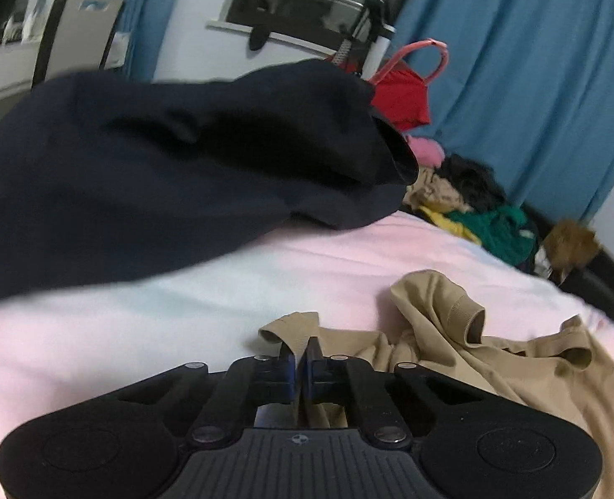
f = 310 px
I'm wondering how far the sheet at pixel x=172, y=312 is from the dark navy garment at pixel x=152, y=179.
7.9 centimetres
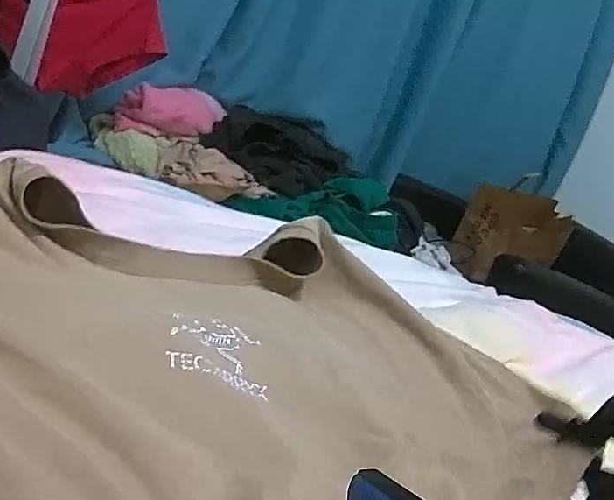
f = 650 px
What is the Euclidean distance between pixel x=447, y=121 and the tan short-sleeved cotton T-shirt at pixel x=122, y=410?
178.3 centimetres
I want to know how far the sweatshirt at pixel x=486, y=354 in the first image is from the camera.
19.2 centimetres
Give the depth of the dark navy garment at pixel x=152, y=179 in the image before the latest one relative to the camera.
16.4 centimetres
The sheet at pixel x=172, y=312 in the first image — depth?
16.4 centimetres
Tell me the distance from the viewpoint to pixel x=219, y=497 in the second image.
24.7 centimetres
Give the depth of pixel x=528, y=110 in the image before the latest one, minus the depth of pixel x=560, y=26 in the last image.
-85.0 centimetres
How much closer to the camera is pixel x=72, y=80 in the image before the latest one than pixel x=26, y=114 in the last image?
44.1 centimetres
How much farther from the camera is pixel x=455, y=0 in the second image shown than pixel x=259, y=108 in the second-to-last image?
156.3 centimetres
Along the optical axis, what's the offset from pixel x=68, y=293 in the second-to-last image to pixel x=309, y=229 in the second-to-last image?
13.1 centimetres
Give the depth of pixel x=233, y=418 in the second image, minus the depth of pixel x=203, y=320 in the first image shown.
11.7 centimetres
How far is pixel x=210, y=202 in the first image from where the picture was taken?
18.4 centimetres
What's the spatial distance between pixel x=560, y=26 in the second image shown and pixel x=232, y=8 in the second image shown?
110.1 centimetres
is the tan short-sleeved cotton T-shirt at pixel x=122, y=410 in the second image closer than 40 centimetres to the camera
Yes
